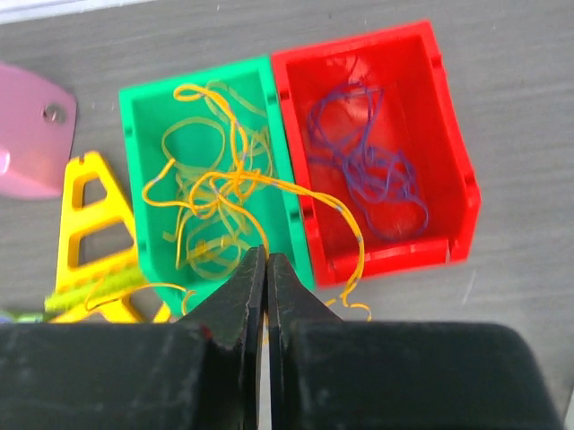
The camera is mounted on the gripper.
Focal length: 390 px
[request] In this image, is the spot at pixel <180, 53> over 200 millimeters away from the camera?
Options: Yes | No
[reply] Yes
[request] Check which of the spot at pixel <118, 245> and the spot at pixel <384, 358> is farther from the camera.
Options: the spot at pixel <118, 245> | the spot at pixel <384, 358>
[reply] the spot at pixel <118, 245>
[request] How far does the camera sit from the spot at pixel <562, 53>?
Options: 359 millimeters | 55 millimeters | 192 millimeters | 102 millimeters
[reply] 359 millimeters
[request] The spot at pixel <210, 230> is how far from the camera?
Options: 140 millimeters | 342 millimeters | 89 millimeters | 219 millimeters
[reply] 342 millimeters
